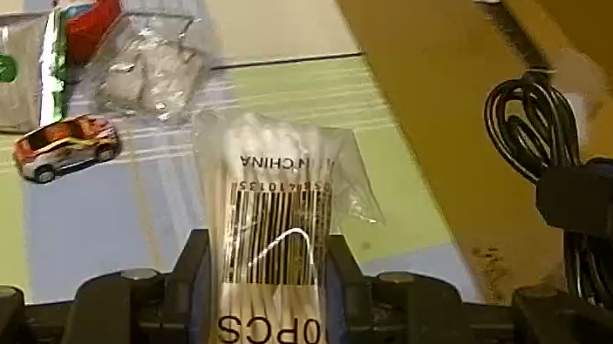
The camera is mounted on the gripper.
If the toy car were pushed a little toward the left edge of the frame, would it get farther from the centre?
(1) no
(2) yes
2

If pixels are streamed from the bottom row upward, does the red packet @ 90,9 arrive before the toy car?
(1) yes
(2) no
2

Rotating the image by a full turn, which half holds the toy car, right or left?
(1) right
(2) left
2

If the image centre were the origin and the x-axis pointed right, would the red packet @ 90,9's x value be negative or positive?
(1) positive
(2) negative
2

